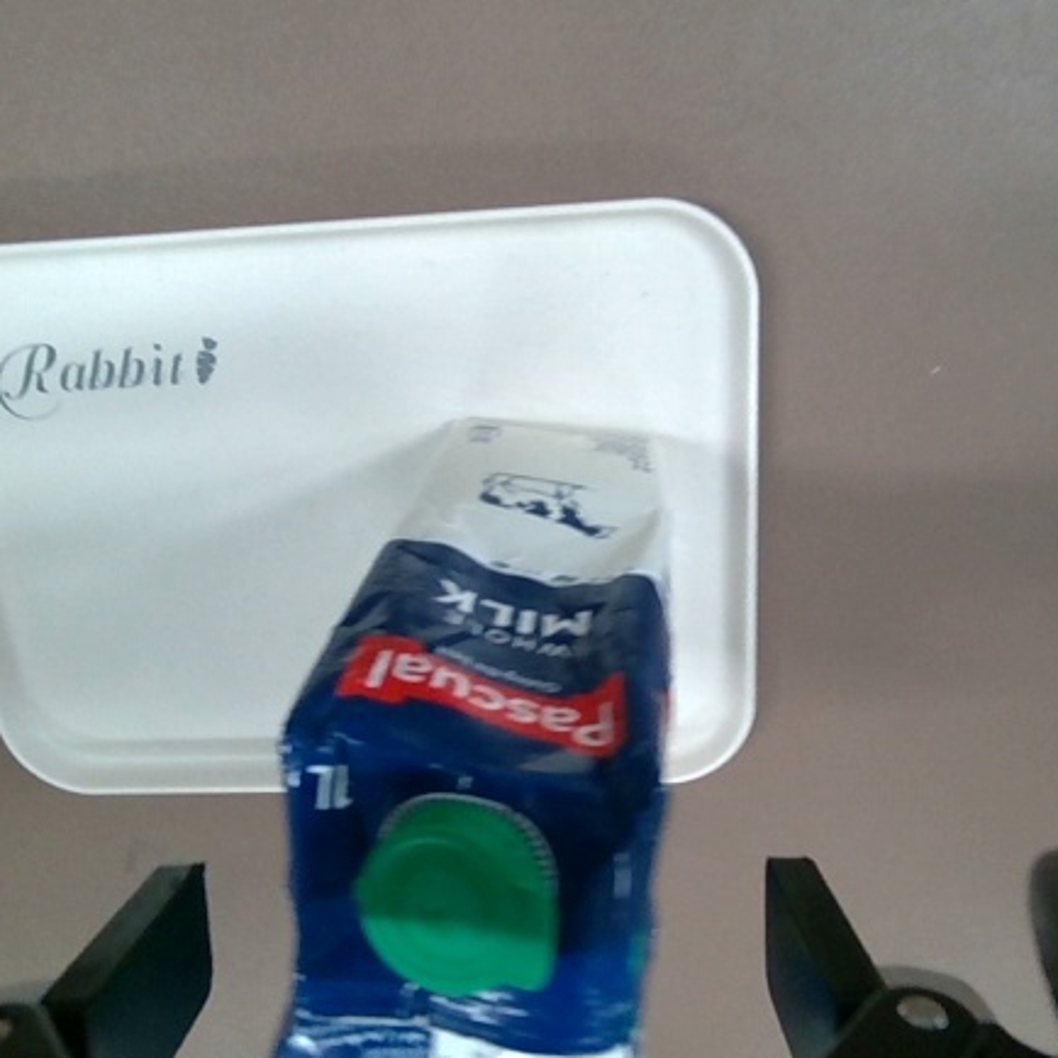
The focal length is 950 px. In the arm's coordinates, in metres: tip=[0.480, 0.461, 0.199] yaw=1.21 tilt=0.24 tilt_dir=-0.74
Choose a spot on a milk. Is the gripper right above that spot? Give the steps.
Milk: at (474, 849)
Spot straight below the gripper: (487, 876)
Offset right in the image ~ -0.002 m
Offset up in the image ~ 0.010 m
Image right, in the arm's axes = (cos(yaw), sin(yaw)) = (cos(1.21), sin(1.21)) = (0.353, 0.936)
Image up, in the arm's axes = (-sin(yaw), cos(yaw)) = (-0.936, 0.353)
Move = offset right * image right + offset up * image up = -0.002 * (0.353, 0.936) + 0.010 * (-0.936, 0.353) = (-0.010, 0.002) m
Target = tip + move = (0.480, 0.461) + (-0.010, 0.002) = (0.470, 0.463) m
Length of the move = sqrt((-0.010)**2 + 0.002**2) = 0.010 m
Lined up (within 0.02 m)? 0.010 < 0.02, so yes
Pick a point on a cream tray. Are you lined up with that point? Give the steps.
Cream tray: at (132, 532)
Spot straight below the gripper: (487, 876)
Offset right in the image ~ -0.162 m
Offset up in the image ~ -0.005 m (as if seen from straight overhead; perspective puts the point's pixel above the landing spot)
Image right, in the arm's axes = (cos(yaw), sin(yaw)) = (cos(1.21), sin(1.21)) = (0.353, 0.936)
Image up, in the arm's axes = (-sin(yaw), cos(yaw)) = (-0.936, 0.353)
Move = offset right * image right + offset up * image up = -0.162 * (0.353, 0.936) + (-0.005) * (-0.936, 0.353) = (-0.053, -0.153) m
Target = tip + move = (0.480, 0.461) + (-0.053, -0.153) = (0.427, 0.308) m
Length of the move = sqrt((-0.053)**2 + (-0.153)**2) = 0.162 m
Lined up (within 0.02 m)? 0.162 >= 0.02, so no
